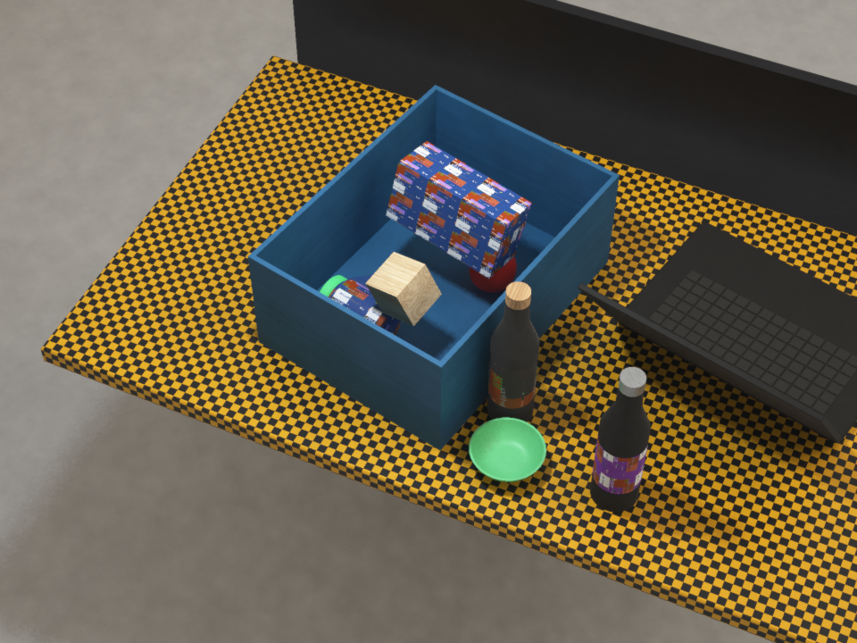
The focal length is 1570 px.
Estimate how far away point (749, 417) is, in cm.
201.9
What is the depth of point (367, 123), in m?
2.37
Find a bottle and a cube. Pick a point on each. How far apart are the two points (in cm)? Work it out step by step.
Bottle: at (621, 446), depth ≈ 182.0 cm
Cube: at (403, 288), depth ≈ 196.3 cm
Difference in the image plane ≈ 31.6 cm
Depth difference = 196.3 - 182.0 = 14.3 cm
Total distance = √(difference in the image plane² + depth difference²) = √(31.6² + 14.3²) = 34.7 cm
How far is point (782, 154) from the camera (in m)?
2.30
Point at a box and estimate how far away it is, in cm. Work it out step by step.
Position in the image: (458, 209)
Edge pixels: (396, 173), (518, 245)
Size in the image = √((518 - 396)² + (245 - 173)²) = 142 px
Actual size ≈ 18.5 cm
Distance = focal length × actual size / size in the image = 1570 × 18.5 / 142 = 204.5 cm
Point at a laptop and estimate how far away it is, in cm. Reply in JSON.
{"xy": [752, 328], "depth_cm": 209.8}
